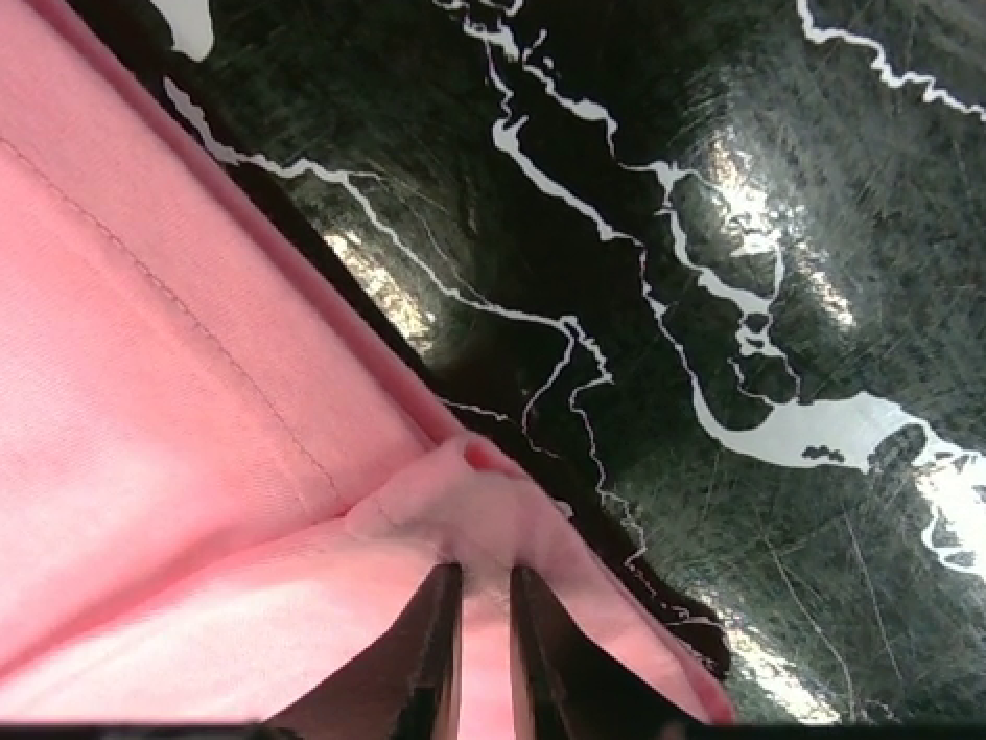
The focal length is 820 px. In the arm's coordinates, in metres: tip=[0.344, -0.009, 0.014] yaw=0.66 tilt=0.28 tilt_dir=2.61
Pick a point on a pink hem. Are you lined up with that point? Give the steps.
Pink hem: at (65, 389)
Where the gripper would land: (483, 588)
Offset right in the picture ≈ -0.067 m
Offset up in the picture ≈ 0.039 m
Picture right, in the arm's axes = (cos(yaw), sin(yaw)) = (cos(0.66), sin(0.66)) = (0.790, 0.613)
Picture up, in the arm's axes = (-sin(yaw), cos(yaw)) = (-0.613, 0.790)
Move = offset right · picture right + offset up · picture up = -0.067 · (0.790, 0.613) + 0.039 · (-0.613, 0.790) = (-0.077, -0.010) m
New position = tip + move = (0.344, -0.009) + (-0.077, -0.010) = (0.267, -0.019) m
Distance to move = √((-0.077)² + (-0.010)²) = 0.078 m
Lined up (within 0.02 m)? 0.078 ≥ 0.02, so no
